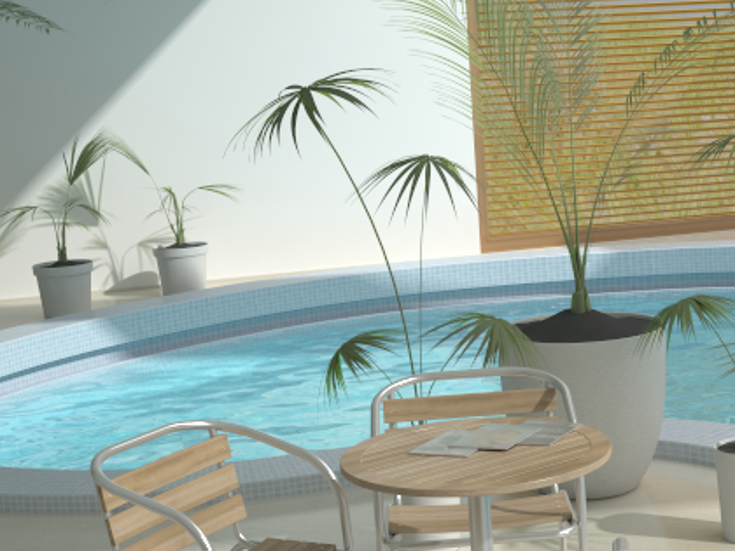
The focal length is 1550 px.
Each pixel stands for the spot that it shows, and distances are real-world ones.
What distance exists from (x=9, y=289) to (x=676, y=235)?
5522 mm

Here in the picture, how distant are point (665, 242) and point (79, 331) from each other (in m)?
5.09

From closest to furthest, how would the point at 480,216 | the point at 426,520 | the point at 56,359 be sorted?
the point at 426,520 < the point at 56,359 < the point at 480,216

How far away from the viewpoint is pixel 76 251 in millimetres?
12254

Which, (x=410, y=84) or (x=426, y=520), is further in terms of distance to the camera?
(x=410, y=84)

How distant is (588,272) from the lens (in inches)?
476

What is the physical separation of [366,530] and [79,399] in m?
4.31

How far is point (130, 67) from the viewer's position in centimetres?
1215

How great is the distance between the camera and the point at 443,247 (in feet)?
42.0

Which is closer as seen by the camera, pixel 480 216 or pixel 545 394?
pixel 545 394

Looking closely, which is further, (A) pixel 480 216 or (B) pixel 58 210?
(A) pixel 480 216

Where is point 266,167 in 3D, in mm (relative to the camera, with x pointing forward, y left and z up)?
(12438, 781, 855)

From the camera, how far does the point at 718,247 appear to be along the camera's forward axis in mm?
11945

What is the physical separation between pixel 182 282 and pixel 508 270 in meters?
2.47

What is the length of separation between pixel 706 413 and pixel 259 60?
18.1ft

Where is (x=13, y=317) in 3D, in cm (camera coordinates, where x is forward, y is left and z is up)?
(1144, 250, -30)

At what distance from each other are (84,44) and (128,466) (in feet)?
16.2

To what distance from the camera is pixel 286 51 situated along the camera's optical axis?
12.4 meters

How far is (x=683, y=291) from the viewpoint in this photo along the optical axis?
12005 millimetres

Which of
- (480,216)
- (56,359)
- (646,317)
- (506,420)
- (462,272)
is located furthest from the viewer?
(480,216)

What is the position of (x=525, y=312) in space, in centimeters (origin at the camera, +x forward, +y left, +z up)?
(1159, -119, -28)

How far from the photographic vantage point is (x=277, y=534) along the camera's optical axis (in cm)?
583

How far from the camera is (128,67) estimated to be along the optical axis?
12148mm
